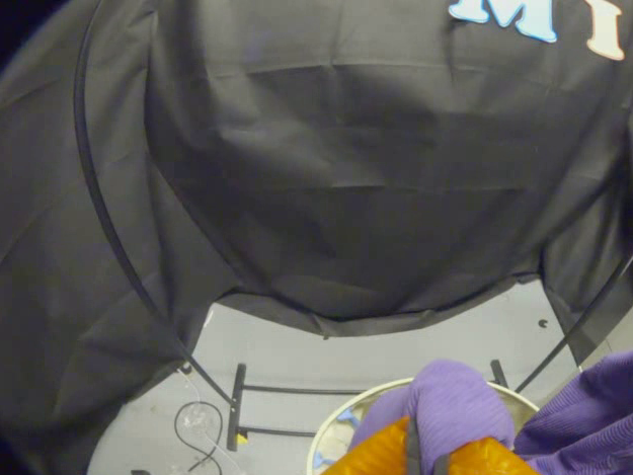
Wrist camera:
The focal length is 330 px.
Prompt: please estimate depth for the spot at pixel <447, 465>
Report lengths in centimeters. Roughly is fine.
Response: 8 centimeters

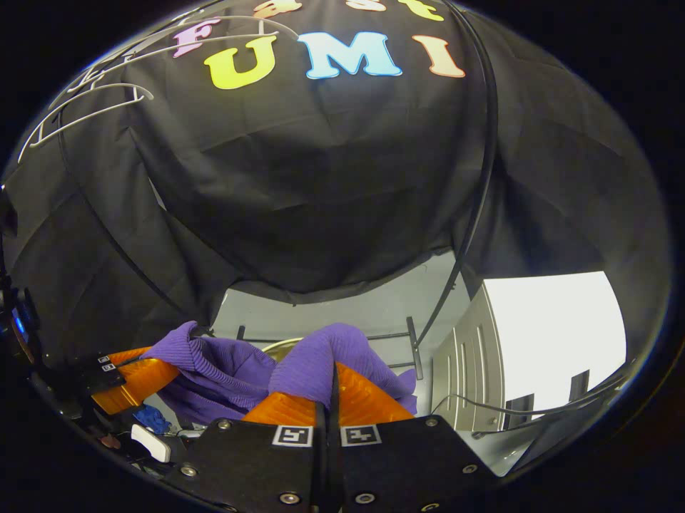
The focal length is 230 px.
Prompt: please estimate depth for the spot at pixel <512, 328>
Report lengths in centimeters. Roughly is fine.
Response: 34 centimeters

